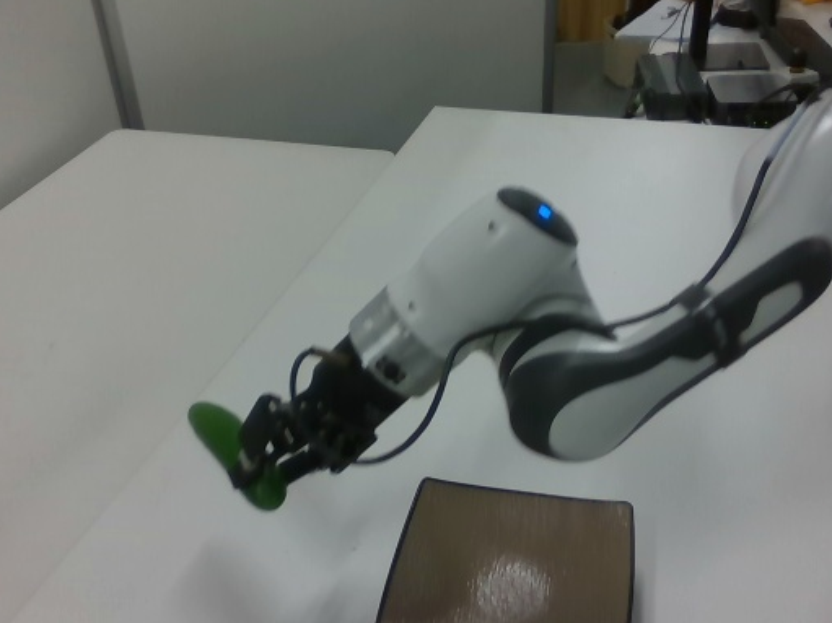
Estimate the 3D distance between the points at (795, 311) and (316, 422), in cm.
37.8
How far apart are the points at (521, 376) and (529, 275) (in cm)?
7.5
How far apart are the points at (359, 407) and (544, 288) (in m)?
0.17
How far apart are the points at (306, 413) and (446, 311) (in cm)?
15.0
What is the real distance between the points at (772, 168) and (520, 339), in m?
0.22
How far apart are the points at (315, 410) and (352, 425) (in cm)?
3.3
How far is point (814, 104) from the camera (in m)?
0.73
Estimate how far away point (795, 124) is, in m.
0.73
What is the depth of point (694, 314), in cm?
70.1
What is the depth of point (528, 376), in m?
0.73
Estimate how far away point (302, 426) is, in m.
0.82
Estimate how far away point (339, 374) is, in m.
0.80
